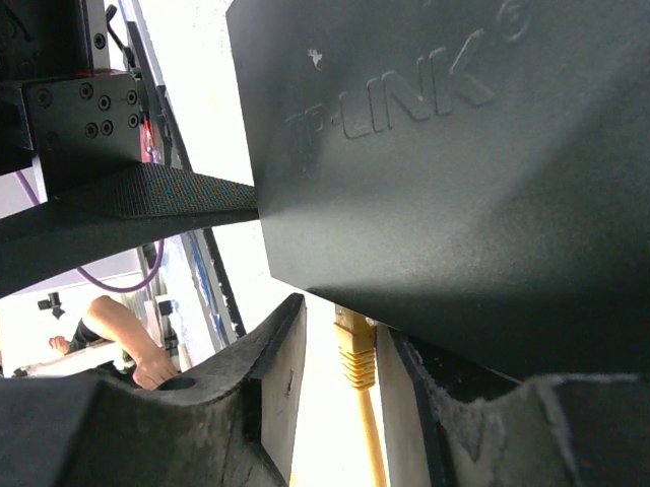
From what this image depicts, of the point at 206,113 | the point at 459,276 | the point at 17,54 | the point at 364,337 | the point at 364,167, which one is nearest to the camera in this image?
the point at 459,276

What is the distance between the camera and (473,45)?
62mm

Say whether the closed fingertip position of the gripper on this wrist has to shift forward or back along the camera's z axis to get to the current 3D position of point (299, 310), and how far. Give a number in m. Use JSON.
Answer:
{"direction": "back", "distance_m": 0.023}

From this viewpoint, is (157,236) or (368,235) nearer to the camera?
(368,235)

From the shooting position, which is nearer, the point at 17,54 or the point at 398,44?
the point at 398,44

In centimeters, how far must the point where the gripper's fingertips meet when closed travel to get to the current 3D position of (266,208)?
4.2

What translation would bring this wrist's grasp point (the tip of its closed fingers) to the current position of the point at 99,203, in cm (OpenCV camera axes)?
(-8.7, -3.5, 1.3)

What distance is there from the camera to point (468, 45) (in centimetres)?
6.3

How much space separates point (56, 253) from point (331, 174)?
3.94 inches

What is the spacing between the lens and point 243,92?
0.153 metres

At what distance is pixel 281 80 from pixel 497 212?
0.081 meters

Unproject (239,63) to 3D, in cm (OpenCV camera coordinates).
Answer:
(-2.9, -6.2, 15.2)

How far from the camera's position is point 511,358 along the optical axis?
0.068 metres

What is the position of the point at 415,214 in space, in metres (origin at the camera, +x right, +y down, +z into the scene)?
(0.017, -0.005, 0.082)

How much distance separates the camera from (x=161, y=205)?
16.5cm

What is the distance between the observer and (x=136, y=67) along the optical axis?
54.3 centimetres

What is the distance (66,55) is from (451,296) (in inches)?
6.95

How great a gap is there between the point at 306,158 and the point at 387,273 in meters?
0.043

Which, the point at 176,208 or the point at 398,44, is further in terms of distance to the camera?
the point at 176,208

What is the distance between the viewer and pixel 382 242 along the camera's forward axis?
9.4 cm

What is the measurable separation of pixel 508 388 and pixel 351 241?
49 millimetres

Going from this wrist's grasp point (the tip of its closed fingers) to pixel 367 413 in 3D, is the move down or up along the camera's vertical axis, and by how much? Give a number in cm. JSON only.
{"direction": "down", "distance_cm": 3.7}

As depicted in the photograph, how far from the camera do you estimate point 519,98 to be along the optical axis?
0.057 metres

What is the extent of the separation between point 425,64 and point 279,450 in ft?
0.261

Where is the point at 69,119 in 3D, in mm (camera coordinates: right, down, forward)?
(-94, -46, 165)

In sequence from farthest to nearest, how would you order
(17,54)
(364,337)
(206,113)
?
(206,113) > (17,54) > (364,337)

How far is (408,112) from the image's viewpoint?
7.8cm
